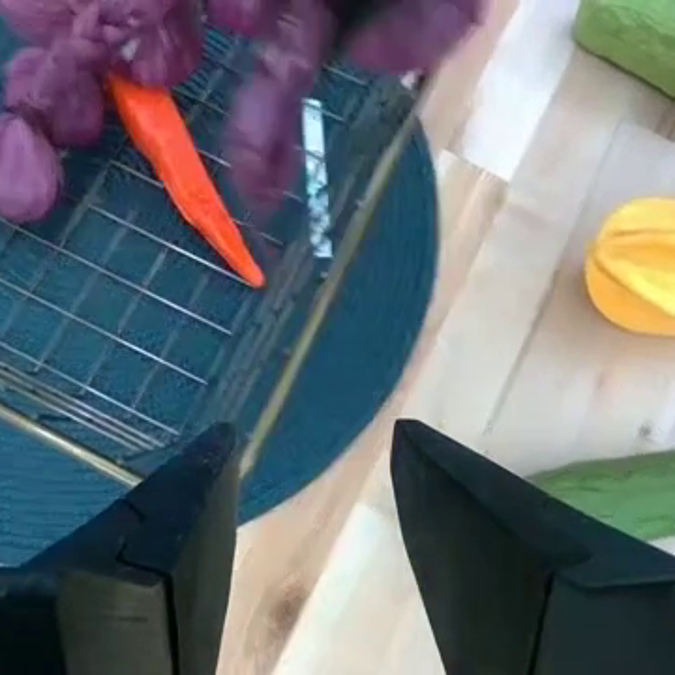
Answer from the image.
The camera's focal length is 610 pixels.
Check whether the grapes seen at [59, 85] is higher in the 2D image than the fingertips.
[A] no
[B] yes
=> [B] yes
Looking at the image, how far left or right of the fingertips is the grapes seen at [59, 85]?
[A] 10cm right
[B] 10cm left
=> [B] 10cm left
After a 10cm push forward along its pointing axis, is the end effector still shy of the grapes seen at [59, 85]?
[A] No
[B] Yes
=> [B] Yes
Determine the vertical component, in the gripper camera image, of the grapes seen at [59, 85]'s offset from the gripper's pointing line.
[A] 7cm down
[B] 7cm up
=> [B] 7cm up
